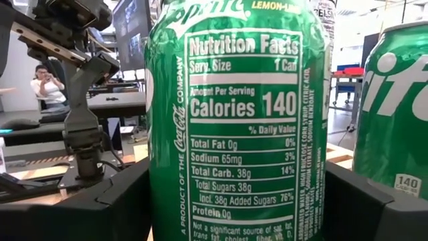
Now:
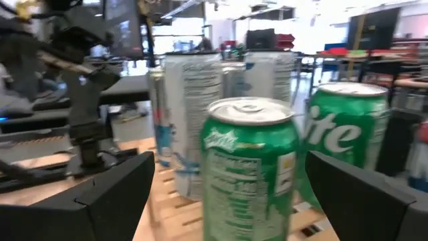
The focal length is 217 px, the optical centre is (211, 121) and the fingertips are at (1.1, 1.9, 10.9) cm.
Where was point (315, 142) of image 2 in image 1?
[390, 110]
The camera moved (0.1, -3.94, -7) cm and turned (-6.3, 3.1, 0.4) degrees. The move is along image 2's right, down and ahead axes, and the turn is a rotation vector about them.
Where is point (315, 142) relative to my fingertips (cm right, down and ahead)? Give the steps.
Same point in image 1: (390, 110)
Lens distortion: small
Without the rotation = (390, 110) rotated by (6.3, -3.1, -0.4) degrees = (373, 86)
Disparity in x = 373 - 315 = 58 px
Pixels from centre = 373 - 211 = 162 px
Depth = (focal length · move right - pixels from centre · move ahead) / disparity = (217 · 0.1 - 162 · (-7)) / 58 = (21.7 - (-1134)) / 58 = 1155.7 / 58 = 19.9 cm
Right of the camera = (x - centre x) · depth / focal length = (315 - 211) · 19.9 / 217 = 9.5 cm
Down from the camera = (y - centre y) · depth / focal length = (142 - 121) · 19.9 / 217 = 1.9 cm
Offset = (right, down, depth) - fingertips = (9.5, 1.9, 19.9) - (1.1, 1.9, 10.9) = (8.4, 0.0, 9.0) cm
Is that point where the fingertips would close? no
